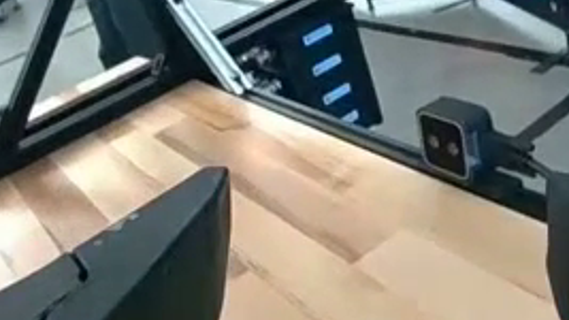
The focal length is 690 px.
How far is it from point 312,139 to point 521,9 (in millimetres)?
2920

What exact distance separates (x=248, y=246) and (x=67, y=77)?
47.0 centimetres

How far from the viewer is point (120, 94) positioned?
79.9 centimetres

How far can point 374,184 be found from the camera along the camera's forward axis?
0.501 meters

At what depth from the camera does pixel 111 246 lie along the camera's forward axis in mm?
80

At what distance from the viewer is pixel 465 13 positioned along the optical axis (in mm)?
3403

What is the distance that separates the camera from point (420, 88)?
2.861 m

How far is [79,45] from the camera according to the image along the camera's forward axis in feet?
2.823

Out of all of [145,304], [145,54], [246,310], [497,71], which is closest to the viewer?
[145,304]

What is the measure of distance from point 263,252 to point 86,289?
0.406 m

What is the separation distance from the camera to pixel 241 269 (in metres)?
0.465

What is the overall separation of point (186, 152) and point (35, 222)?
140mm

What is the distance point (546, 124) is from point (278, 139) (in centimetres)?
181.3

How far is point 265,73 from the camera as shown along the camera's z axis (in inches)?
34.81

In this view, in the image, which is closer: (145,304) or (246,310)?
(145,304)

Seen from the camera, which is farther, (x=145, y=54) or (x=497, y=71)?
(x=497, y=71)

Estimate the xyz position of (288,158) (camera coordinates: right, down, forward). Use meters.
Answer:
(0.004, -0.002, 0.571)

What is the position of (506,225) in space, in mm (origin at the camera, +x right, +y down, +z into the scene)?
(135, 39, 417)

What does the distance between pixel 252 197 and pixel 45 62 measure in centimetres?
32.6

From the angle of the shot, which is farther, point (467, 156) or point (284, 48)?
point (284, 48)

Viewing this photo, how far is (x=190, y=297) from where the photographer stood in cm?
8.7

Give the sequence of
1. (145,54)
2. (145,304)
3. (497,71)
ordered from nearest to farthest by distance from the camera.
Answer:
(145,304)
(145,54)
(497,71)

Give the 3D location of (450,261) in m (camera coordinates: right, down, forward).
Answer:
(0.098, 0.059, 0.406)
